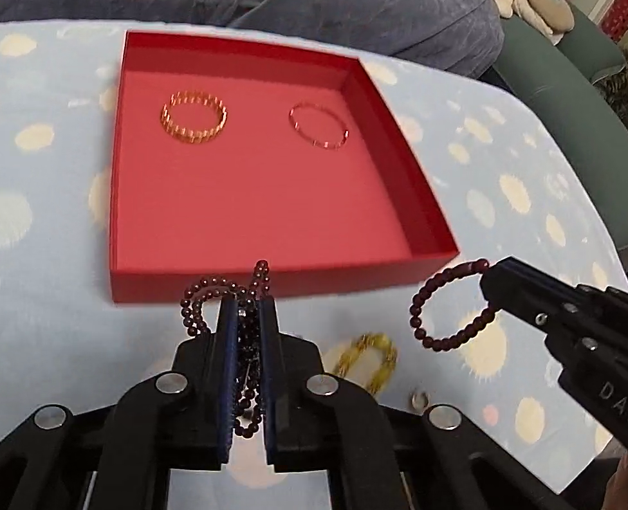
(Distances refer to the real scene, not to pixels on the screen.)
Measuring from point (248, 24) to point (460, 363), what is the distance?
807 millimetres

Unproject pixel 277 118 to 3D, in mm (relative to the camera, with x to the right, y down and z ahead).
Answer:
(-33, -129, 358)

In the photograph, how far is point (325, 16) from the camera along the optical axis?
0.83 m

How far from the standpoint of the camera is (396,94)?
0.47 metres

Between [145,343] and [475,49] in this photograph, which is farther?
[475,49]

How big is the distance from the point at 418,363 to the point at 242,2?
0.80 m

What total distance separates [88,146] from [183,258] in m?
0.12

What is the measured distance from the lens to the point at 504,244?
0.40 m

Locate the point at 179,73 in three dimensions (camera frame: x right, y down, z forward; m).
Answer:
(-0.126, -0.174, 0.336)

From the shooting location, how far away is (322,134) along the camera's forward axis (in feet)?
1.21

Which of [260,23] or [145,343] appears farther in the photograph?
[260,23]

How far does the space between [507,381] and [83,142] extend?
0.41 m

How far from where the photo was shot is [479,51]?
1061mm

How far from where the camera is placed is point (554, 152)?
604mm

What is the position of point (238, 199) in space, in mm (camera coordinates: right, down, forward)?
(-57, -42, 295)

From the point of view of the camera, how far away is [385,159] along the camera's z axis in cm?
36.1

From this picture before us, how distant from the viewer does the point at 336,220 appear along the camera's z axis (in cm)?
32.2

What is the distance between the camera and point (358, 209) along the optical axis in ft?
1.11

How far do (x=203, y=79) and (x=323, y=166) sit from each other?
0.481 ft

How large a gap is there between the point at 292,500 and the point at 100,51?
425 millimetres

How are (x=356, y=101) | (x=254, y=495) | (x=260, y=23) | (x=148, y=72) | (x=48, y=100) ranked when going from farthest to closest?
(x=260, y=23), (x=356, y=101), (x=148, y=72), (x=48, y=100), (x=254, y=495)

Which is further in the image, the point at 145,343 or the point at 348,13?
the point at 348,13

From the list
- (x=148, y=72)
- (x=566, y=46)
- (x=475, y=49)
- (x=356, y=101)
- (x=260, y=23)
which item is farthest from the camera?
(x=566, y=46)
